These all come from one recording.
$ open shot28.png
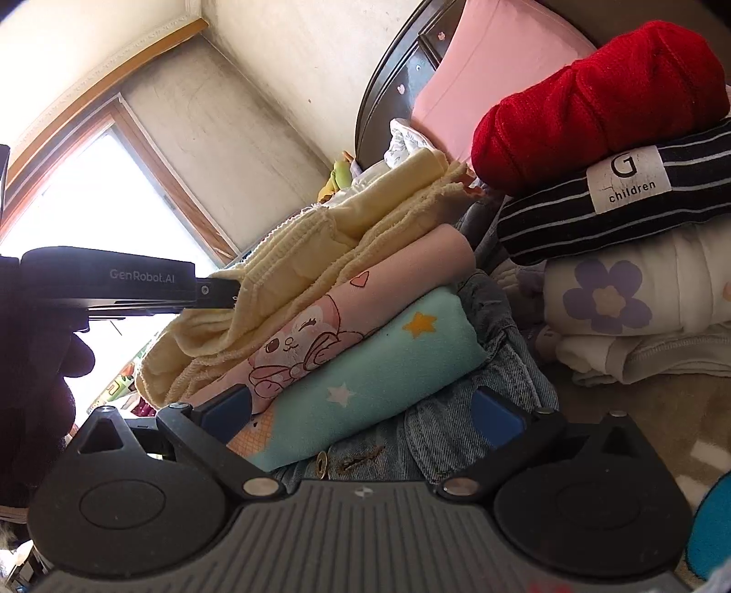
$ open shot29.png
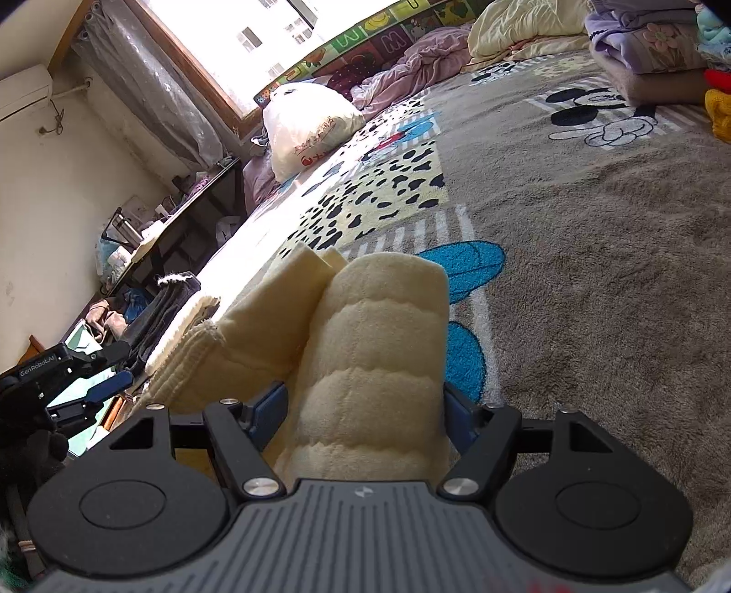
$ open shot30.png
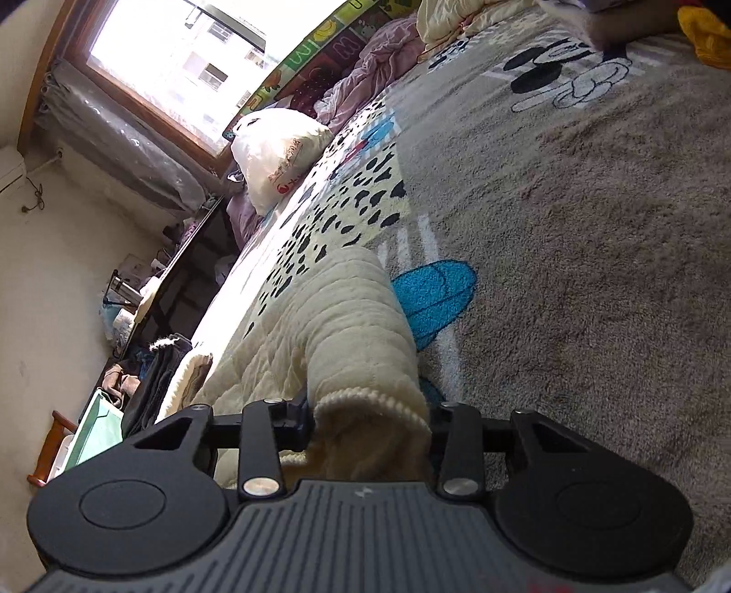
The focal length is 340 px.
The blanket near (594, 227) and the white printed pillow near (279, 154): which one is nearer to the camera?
The blanket is closer.
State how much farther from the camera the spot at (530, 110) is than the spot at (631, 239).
About 0.12 metres.
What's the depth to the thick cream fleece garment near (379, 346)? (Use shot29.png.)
Looks like 0.12 metres.
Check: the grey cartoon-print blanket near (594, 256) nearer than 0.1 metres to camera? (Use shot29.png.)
no
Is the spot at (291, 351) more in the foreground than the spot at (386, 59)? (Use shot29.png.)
yes
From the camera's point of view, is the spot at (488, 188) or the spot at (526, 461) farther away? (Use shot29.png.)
I'd go with the spot at (488, 188).
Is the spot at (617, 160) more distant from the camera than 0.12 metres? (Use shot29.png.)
yes
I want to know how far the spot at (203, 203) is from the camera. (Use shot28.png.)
About 1.62 metres.
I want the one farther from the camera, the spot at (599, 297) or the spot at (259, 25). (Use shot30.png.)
It's the spot at (259, 25).
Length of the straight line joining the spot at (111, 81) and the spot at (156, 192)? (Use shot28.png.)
About 0.84 metres apart.
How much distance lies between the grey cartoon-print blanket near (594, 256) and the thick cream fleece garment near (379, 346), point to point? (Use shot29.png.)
Close to 0.16 metres.
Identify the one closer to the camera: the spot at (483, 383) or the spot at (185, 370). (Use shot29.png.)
The spot at (185, 370), I think.
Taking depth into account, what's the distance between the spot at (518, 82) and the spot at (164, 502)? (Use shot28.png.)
About 0.71 metres.
